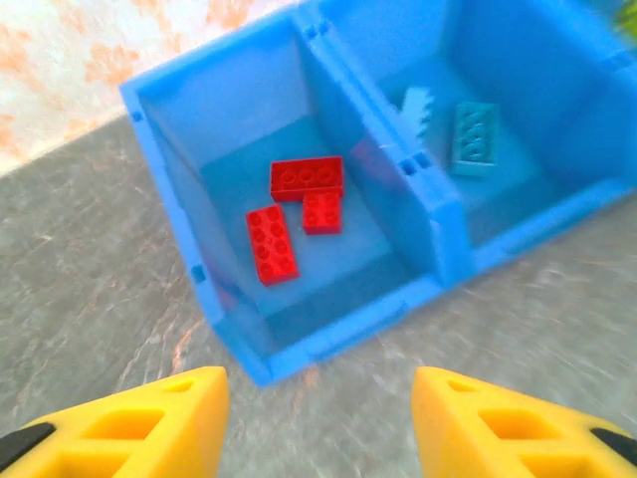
Question: Tell me if the blue bin at (x=311, y=82) is up or down from the red lego at (x=295, y=178) in this photo.
Answer: Up.

Question: Picture the gripper moving 0.18 m forward the way it points: would its fingertips end up past the blue bin at (x=311, y=82)? True or false?
Answer: False.

Question: As seen in the picture, which way should the gripper move horizontally to close the gap between itself and the red lego at (x=295, y=178)?
Answer: Left.

